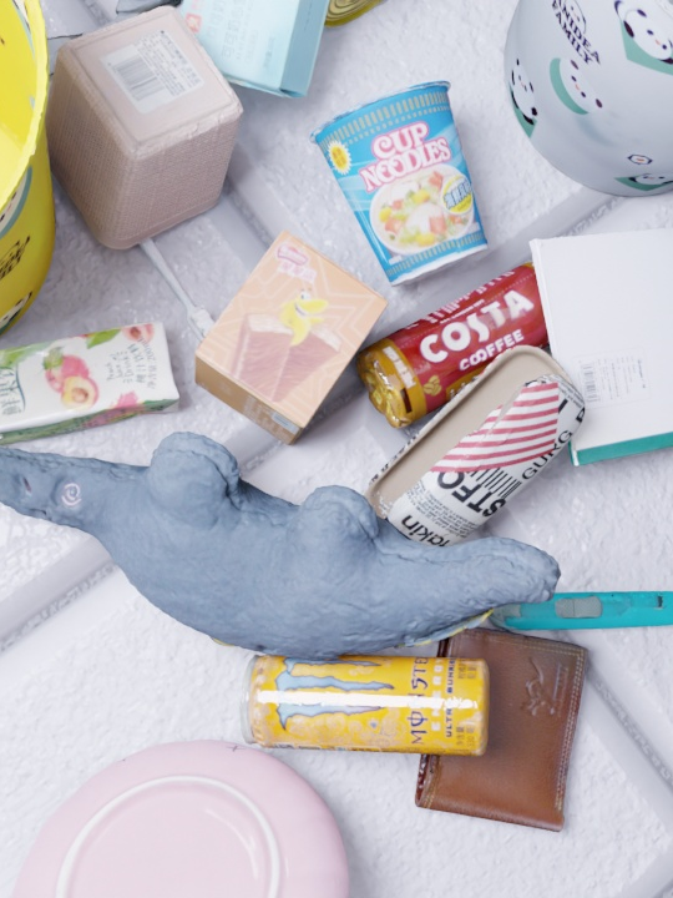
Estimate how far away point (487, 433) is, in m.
0.691
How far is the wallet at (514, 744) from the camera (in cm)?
74.8
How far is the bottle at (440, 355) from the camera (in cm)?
76.0
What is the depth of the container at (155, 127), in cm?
68.5
